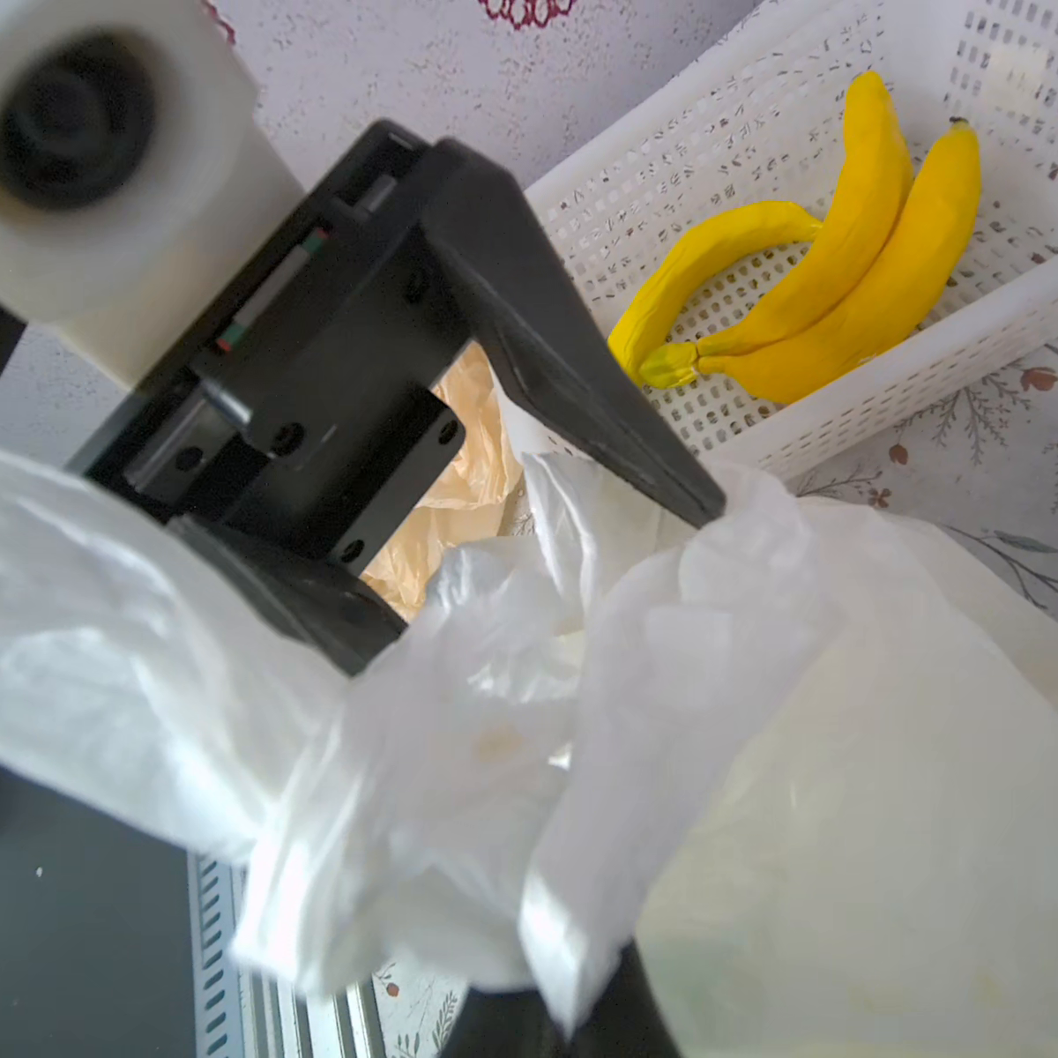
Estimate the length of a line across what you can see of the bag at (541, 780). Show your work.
Real size ≈ 8.3 cm
Edge pixels: (530, 983), (559, 457)
Apparent size = √((559 - 530)² + (983 - 457)²) = 527 px
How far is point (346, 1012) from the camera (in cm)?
33.5
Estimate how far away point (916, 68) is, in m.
0.384
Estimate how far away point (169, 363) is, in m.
0.114
